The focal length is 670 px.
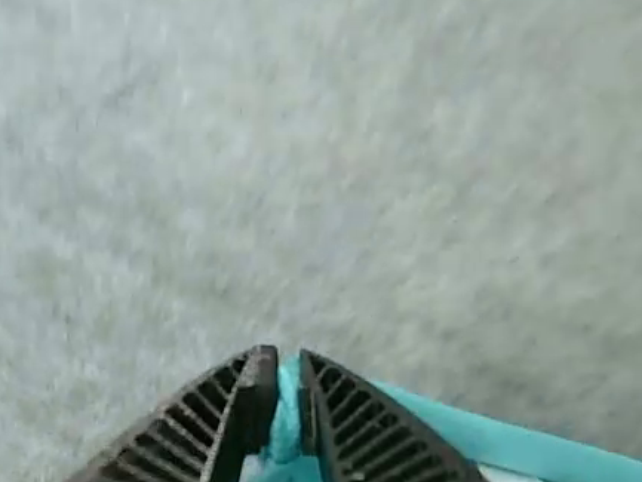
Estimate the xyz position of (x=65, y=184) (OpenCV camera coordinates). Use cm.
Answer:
(-11.6, -2.6, 30.5)

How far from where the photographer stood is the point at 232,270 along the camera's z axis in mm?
300

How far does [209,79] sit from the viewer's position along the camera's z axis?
12.73 inches

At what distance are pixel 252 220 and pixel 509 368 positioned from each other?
13.2 cm

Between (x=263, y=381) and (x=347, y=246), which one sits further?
(x=347, y=246)

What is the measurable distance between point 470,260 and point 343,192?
0.07m

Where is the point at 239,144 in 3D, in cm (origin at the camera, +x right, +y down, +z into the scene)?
(-3.8, -4.5, 31.6)

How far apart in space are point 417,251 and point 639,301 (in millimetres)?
103

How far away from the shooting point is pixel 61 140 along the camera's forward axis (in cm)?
31.0

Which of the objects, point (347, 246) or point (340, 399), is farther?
point (347, 246)

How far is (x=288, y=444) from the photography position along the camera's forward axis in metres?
0.12

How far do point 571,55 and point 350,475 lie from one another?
11.89 inches

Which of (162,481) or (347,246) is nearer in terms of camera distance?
(162,481)

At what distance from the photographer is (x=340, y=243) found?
12.11 inches

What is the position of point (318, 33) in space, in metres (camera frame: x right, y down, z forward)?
(-0.002, -0.102, 0.334)

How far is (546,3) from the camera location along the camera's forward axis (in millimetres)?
347

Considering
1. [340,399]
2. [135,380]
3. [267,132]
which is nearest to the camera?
[340,399]

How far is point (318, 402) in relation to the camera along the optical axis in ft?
0.37

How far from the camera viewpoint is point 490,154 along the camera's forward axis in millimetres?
324

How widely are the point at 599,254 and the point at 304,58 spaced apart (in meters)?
0.17

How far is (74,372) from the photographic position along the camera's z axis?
0.929 feet

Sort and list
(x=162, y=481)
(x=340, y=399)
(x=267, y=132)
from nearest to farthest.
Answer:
1. (x=162, y=481)
2. (x=340, y=399)
3. (x=267, y=132)

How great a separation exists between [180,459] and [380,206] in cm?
22.7
